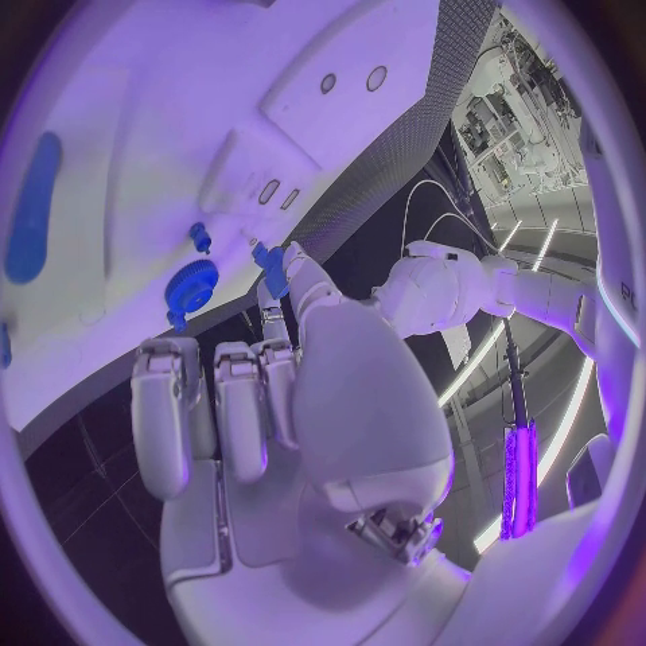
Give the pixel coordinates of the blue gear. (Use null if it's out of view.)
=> (x=191, y=285)
